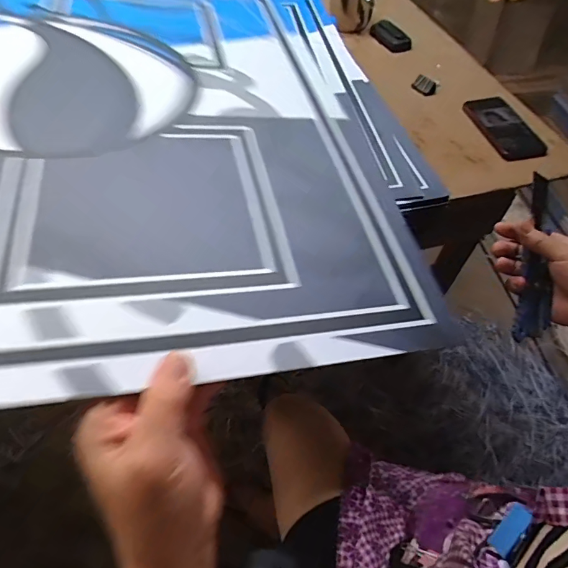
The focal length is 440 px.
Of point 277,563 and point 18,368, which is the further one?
point 277,563

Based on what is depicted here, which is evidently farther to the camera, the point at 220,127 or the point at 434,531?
the point at 434,531

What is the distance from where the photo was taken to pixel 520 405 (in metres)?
1.208

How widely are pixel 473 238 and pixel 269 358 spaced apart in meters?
0.638

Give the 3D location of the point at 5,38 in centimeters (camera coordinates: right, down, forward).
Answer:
(-27.4, -24.2, 43.6)

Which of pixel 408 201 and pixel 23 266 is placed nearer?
pixel 23 266

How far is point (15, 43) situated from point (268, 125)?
26.6cm

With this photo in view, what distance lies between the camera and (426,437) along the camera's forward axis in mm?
1211

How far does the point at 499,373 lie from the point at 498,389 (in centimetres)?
5.4

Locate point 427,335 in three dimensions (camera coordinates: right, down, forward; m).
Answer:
(0.094, 0.034, 0.291)

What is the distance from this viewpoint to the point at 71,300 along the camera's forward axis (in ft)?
0.860

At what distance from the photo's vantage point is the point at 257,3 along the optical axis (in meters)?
0.591

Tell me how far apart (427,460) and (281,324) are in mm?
1074

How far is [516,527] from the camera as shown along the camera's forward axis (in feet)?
1.152

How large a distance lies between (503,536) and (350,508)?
22.4 centimetres

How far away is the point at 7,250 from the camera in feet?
0.896

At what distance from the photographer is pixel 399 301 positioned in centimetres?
30.4

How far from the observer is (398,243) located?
33.7 cm

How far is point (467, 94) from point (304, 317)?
0.726 meters

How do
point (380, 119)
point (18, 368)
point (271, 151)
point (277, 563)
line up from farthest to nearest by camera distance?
point (380, 119)
point (271, 151)
point (277, 563)
point (18, 368)

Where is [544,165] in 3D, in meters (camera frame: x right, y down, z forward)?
(0.417, -0.189, 0.709)

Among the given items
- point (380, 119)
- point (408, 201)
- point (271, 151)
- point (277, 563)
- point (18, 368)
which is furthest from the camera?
point (380, 119)

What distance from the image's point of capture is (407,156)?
522 mm
